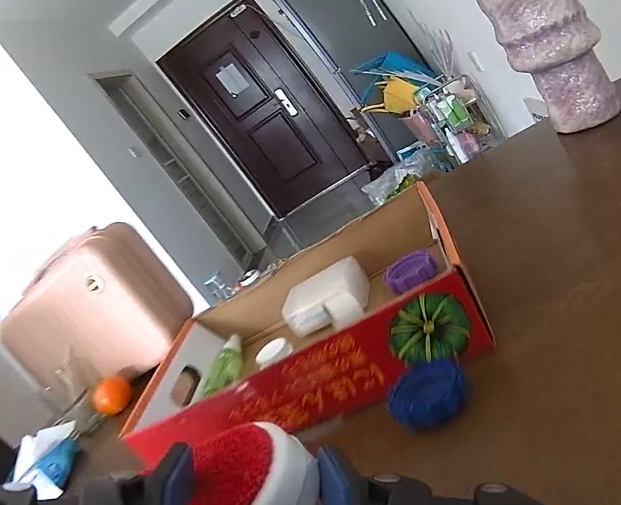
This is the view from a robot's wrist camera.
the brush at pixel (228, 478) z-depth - 0.12 m.
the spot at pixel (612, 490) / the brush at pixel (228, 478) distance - 0.18 m.
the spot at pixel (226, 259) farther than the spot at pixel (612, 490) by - 3.58 m.
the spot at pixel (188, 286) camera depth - 3.04 m.
